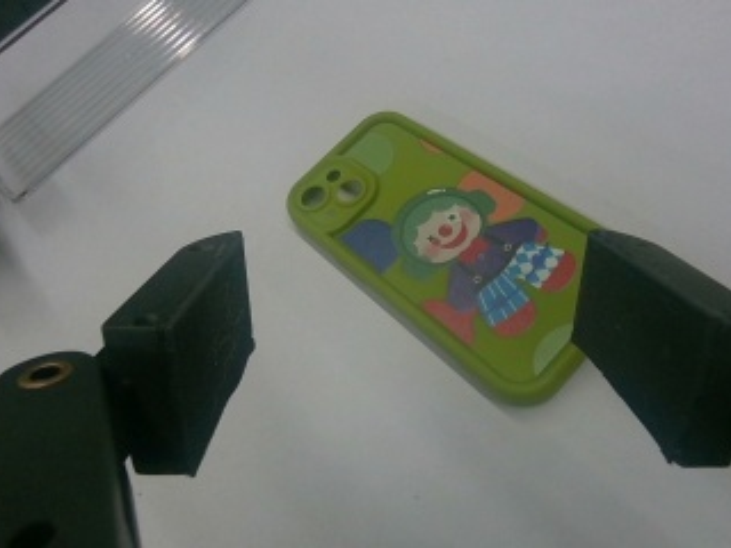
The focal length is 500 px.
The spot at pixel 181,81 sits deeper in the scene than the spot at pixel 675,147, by 5 inches.
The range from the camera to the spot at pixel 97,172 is 13 inches.
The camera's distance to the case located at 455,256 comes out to 8 inches.
